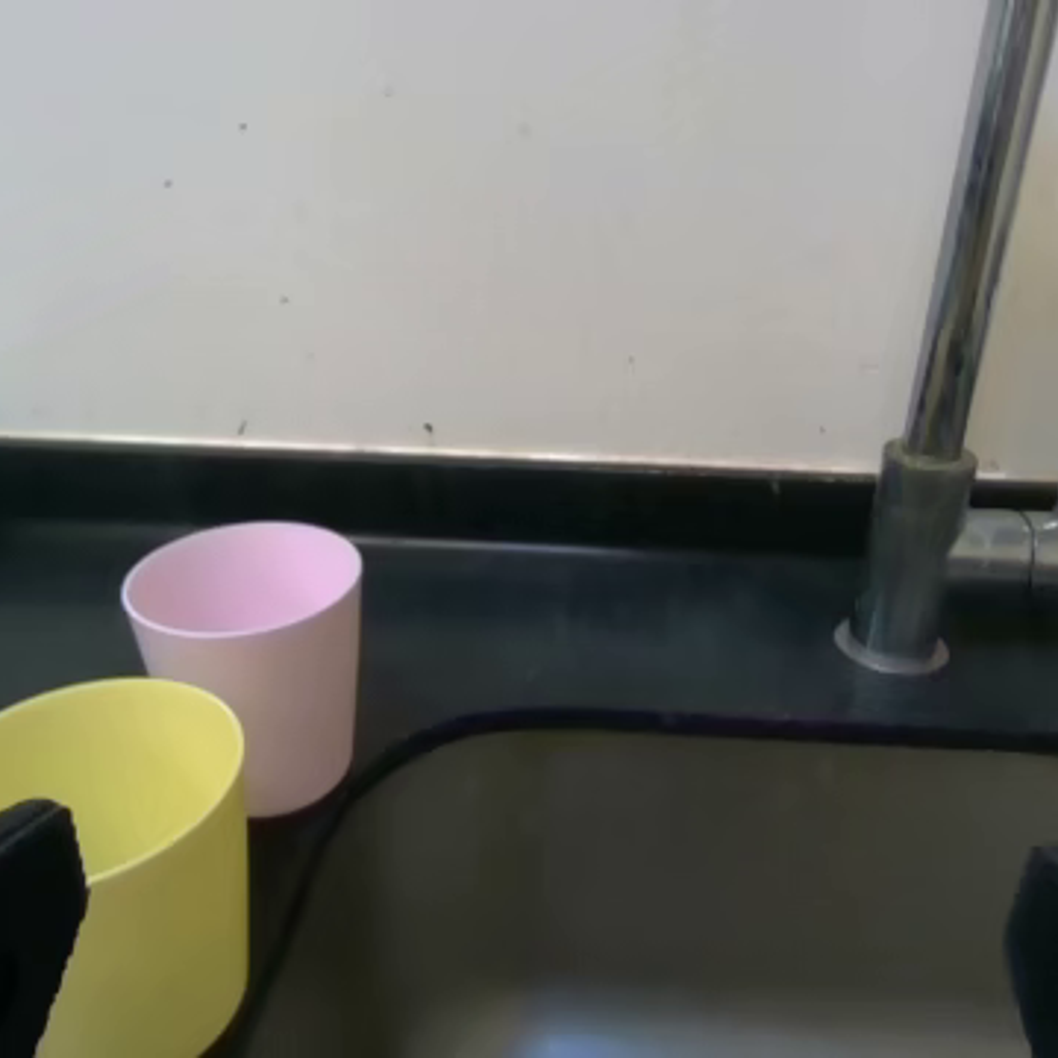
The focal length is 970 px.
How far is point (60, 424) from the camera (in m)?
0.532
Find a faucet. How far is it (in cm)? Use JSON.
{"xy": [938, 542], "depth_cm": 39.5}
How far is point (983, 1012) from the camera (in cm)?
42.5
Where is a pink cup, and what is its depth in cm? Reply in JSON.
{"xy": [239, 598], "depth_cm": 35.4}
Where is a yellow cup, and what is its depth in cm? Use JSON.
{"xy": [121, 747], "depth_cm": 26.8}
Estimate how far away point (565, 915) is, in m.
0.417
